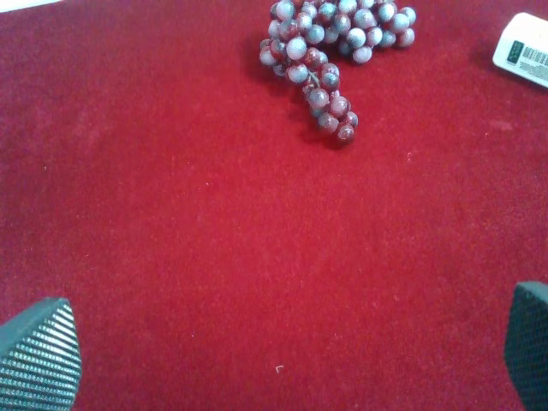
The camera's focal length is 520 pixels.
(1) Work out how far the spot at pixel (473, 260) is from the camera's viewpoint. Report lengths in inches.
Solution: 15.9 in.
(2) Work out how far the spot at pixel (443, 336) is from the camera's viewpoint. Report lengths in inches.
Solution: 14.5 in.
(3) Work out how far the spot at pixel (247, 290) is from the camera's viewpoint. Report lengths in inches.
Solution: 15.3 in.
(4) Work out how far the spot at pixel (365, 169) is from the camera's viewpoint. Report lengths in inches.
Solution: 17.9 in.
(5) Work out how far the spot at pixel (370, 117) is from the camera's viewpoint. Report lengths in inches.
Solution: 19.3 in.
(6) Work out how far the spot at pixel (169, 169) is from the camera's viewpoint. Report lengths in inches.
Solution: 17.9 in.
